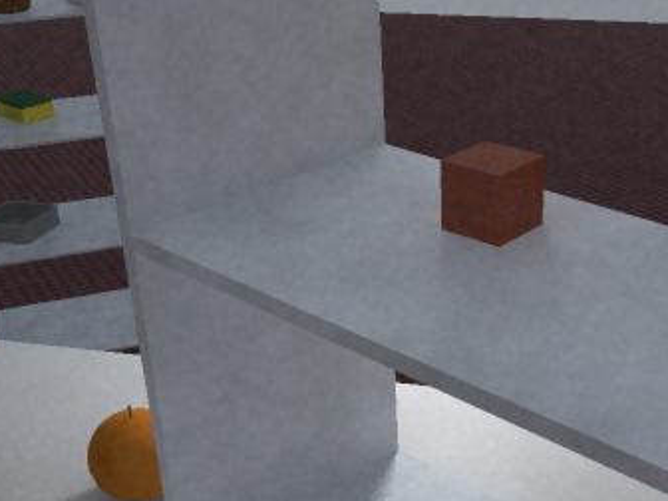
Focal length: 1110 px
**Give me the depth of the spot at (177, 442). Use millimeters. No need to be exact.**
Its depth is about 726mm.

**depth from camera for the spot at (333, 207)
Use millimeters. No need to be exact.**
Around 682mm.

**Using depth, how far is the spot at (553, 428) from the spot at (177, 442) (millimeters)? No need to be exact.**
The distance is about 336mm.

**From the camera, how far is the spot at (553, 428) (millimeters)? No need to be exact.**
Close to 454mm.

